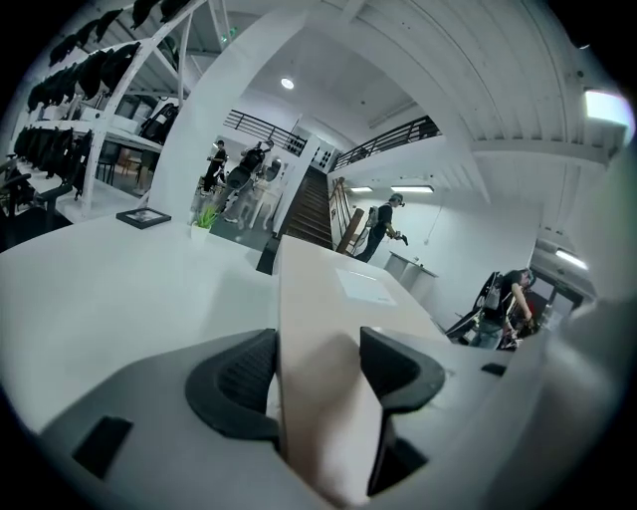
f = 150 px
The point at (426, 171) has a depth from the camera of 247.8 cm.
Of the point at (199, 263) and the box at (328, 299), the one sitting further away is the point at (199, 263).
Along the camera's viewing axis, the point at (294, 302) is 10.9 cm out.
